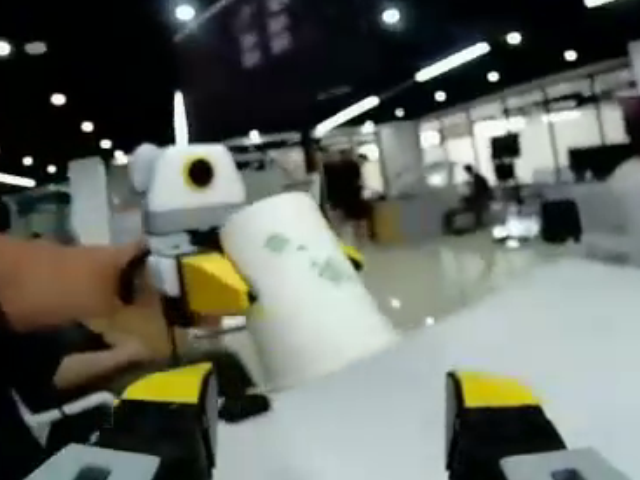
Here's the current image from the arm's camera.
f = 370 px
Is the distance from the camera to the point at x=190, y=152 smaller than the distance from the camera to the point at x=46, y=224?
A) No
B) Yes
B) Yes
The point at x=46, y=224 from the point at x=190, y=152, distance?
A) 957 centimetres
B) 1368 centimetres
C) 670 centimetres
C) 670 centimetres
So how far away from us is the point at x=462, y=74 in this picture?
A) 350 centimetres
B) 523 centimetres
B) 523 centimetres
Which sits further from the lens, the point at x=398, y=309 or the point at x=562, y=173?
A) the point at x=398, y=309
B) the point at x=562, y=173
B) the point at x=562, y=173
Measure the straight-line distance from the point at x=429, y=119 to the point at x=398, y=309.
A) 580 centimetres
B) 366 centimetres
B) 366 centimetres
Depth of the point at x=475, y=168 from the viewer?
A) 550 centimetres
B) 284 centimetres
A) 550 centimetres
